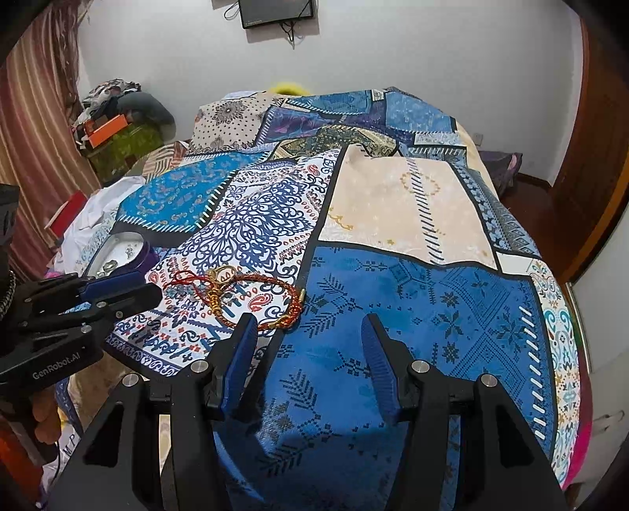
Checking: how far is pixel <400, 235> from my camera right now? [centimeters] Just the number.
20.5
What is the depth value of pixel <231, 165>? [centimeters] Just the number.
41.6
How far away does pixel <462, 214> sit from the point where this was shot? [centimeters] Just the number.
22.0
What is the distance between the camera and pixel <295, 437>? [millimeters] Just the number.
84
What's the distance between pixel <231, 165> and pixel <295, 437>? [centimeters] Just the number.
43.9
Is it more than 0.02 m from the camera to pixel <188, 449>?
yes
